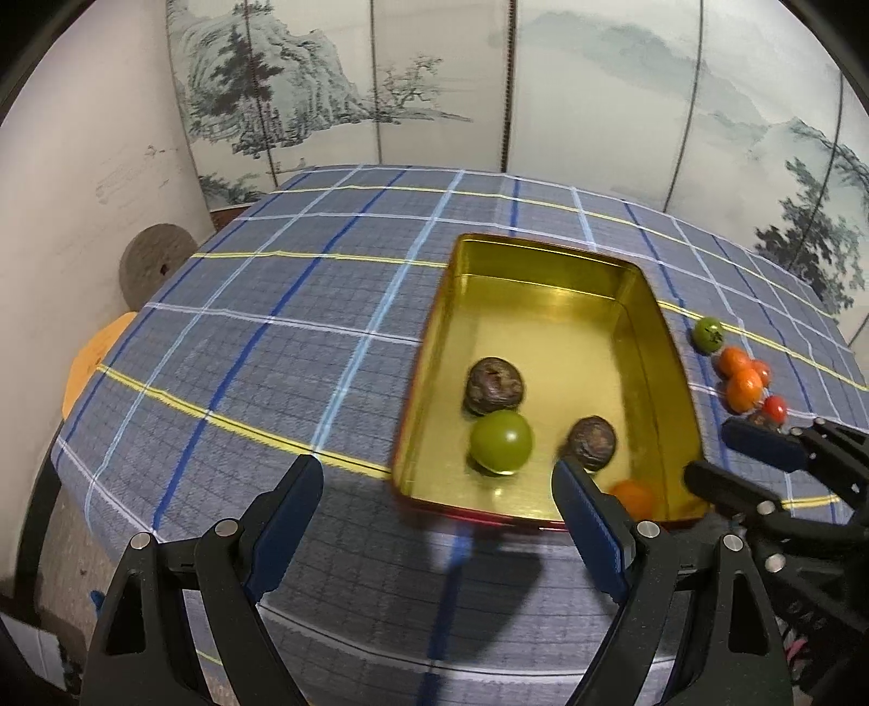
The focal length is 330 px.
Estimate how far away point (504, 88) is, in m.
0.62
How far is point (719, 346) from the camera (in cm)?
23.7
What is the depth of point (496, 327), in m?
0.27
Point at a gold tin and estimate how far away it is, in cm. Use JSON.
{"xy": [543, 246], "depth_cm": 27.7}
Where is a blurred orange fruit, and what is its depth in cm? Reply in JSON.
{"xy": [632, 496], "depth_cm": 15.8}
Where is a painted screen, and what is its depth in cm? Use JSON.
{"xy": [435, 82], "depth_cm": 70.6}
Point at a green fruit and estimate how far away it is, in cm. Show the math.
Position in the image: (501, 442)
Endpoints: (497, 474), (505, 409)
Size in the image = √((505 - 497)² + (474 - 409)²) = 65 px
Actual size ≈ 3.7 cm
Depth = focal length × actual size / size in the image = 330 × 3.7 / 65 = 18.8 cm
